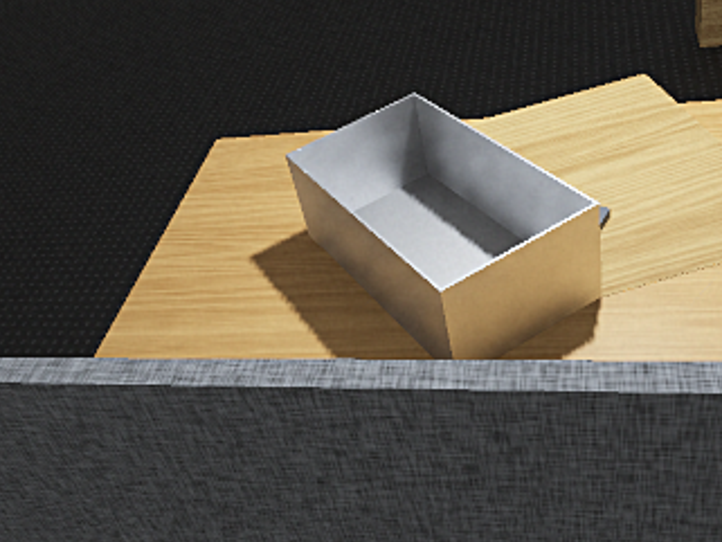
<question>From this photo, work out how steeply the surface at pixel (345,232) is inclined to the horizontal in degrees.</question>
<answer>90 deg</answer>
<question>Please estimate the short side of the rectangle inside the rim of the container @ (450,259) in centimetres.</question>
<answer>18.0 cm</answer>
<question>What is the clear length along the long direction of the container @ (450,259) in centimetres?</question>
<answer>32.1 cm</answer>
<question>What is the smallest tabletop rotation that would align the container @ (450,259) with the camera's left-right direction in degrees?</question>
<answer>60 deg</answer>
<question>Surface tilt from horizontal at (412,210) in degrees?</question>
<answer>0 deg</answer>
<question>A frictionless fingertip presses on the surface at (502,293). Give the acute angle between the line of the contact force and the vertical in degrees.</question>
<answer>90 deg</answer>
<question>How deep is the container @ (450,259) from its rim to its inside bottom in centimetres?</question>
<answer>11.9 cm</answer>
